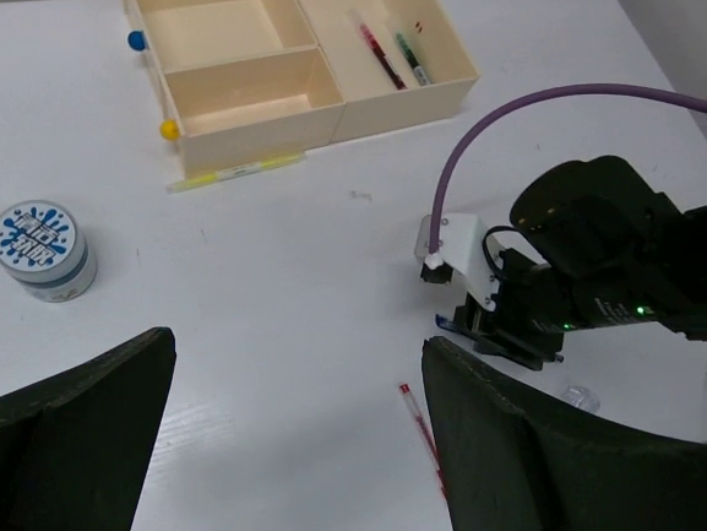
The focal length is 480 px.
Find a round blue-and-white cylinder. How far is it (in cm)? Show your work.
Position in the image: (42, 249)
Endpoints: (6, 209), (86, 290)
Span in pixels = sqrt((86 - 6)^2 + (290 - 209)^2) = 114 px
True span: about 9.0 cm
Distance = focal length * true span / span in pixels = 480 * 9.0 / 114 = 37.9 cm
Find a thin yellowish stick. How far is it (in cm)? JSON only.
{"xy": [235, 173], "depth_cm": 50.2}
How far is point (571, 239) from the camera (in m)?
0.30
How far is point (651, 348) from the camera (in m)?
0.55
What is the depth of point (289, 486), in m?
0.42
